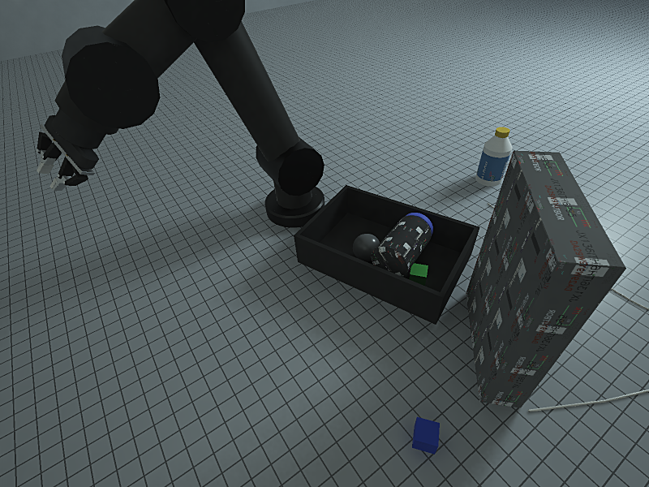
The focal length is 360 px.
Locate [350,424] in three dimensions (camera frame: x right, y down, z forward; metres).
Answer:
(0.036, 0.258, 0.512)

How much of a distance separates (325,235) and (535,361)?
47.6cm

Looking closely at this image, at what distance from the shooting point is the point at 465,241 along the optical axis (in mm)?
720

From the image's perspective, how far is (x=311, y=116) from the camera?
128.2 cm

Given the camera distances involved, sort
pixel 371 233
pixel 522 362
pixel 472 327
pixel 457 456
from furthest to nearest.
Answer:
1. pixel 371 233
2. pixel 472 327
3. pixel 457 456
4. pixel 522 362

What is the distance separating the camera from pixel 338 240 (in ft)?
2.60

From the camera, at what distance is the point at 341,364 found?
579 millimetres

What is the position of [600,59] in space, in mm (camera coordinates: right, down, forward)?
(1186, -789, 1540)

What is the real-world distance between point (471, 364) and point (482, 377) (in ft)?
0.15

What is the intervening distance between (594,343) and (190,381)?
25.76 inches

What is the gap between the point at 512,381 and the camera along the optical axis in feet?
1.54

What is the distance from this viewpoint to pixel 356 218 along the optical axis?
843 millimetres

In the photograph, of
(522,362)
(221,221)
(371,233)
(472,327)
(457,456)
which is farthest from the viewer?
(221,221)

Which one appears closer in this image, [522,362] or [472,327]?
[522,362]

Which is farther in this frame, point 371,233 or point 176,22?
point 371,233

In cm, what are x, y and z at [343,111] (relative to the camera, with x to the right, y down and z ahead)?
(6.9, -47.7, 129.7)

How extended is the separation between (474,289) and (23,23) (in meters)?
2.78

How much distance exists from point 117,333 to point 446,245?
65.9 cm

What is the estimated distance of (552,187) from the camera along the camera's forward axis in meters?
0.41

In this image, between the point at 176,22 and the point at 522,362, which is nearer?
the point at 522,362

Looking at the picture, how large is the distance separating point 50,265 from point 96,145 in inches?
15.61

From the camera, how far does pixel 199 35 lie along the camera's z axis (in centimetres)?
51.8

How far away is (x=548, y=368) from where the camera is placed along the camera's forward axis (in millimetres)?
437
